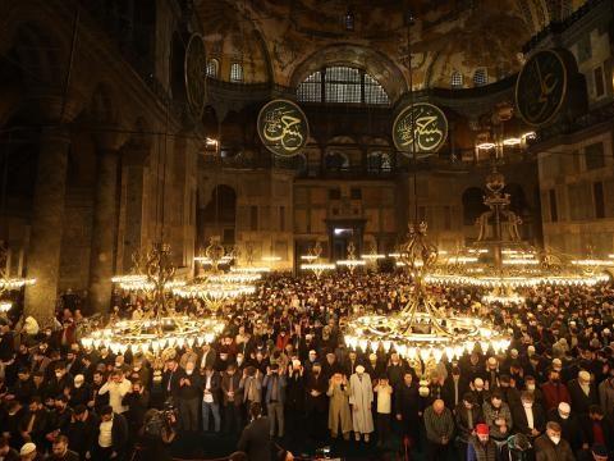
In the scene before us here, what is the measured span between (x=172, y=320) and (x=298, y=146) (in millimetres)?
8460

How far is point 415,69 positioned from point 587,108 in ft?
30.2

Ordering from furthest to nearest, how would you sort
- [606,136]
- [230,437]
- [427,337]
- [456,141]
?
[456,141] → [606,136] → [230,437] → [427,337]

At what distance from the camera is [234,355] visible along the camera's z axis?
6.69 m

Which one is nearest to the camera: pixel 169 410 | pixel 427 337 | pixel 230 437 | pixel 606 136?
pixel 427 337

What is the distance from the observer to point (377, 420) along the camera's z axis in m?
5.26

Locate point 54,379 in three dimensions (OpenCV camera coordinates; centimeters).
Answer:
(-338, 200, 524)

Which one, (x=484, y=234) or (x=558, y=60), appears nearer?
(x=484, y=234)

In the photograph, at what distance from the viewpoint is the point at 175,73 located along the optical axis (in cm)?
1509

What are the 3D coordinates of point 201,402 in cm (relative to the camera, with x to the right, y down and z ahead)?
(-161, 264, 589)

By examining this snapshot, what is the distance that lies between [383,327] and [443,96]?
2102 cm

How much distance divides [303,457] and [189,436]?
2.54 metres

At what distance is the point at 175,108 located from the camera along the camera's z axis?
13861mm

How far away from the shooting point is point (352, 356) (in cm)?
594

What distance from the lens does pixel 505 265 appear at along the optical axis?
682 centimetres

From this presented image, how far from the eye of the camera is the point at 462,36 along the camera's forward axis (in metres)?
19.9

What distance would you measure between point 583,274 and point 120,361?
7.68 m

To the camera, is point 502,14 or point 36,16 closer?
point 36,16

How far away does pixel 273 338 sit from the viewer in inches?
317

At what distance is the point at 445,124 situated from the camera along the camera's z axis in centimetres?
884

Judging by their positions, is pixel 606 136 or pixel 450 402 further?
pixel 606 136

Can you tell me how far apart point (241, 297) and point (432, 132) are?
7579 mm

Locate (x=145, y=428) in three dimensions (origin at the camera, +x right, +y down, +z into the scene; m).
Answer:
(-1.65, 2.03, 3.97)
